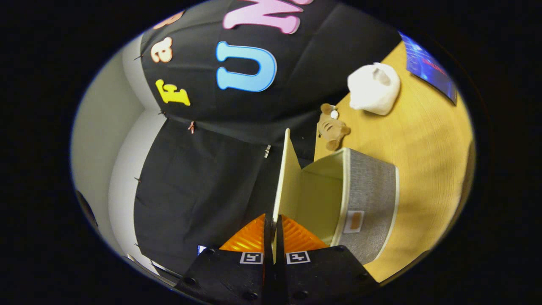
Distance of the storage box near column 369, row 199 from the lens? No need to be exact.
171 millimetres

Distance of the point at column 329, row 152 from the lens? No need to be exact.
583 millimetres

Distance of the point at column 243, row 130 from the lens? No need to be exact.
1070 millimetres

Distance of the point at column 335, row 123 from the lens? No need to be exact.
496 millimetres

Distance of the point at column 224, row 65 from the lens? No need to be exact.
505 millimetres

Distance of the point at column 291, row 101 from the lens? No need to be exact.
713 millimetres

